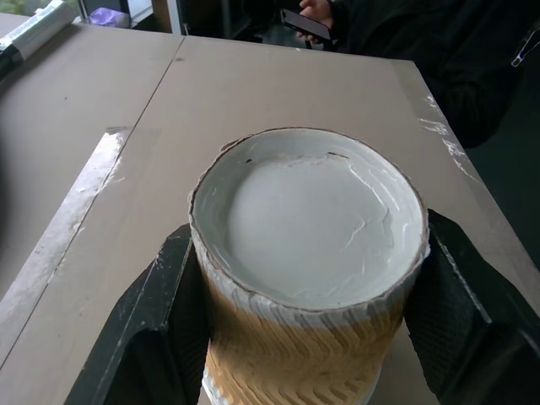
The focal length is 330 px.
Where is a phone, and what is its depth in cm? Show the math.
Pixel: (305, 23)
Edges: (281, 15), (329, 35)
Span in pixels = sqrt((329 - 281)^2 + (35 - 15)^2) = 52 px
Actual span ≈ 14.1 cm
Depth = focal length * actual span / span in pixels = 330 * 14.1 / 52 = 89.5 cm
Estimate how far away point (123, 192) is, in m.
0.302
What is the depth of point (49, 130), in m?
0.351
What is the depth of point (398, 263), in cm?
6.7
